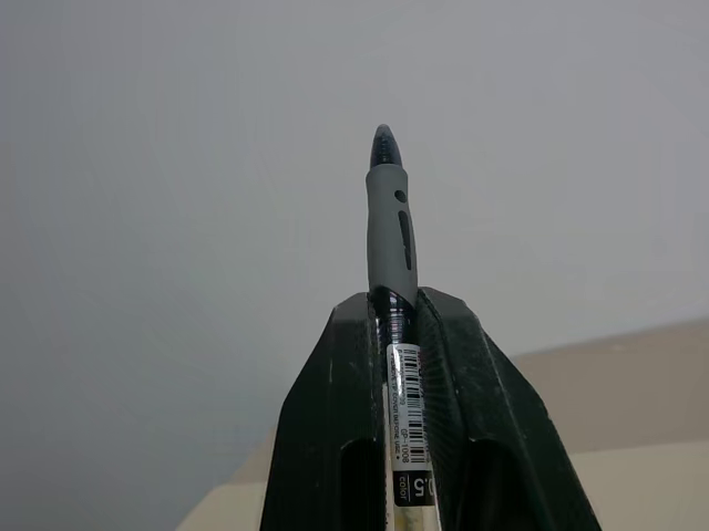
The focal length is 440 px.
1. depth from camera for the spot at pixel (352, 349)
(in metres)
0.073 metres.
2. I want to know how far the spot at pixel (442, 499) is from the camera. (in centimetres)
6.7 centimetres.
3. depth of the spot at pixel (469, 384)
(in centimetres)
6.4 centimetres.
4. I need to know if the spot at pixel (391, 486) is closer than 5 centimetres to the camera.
No.
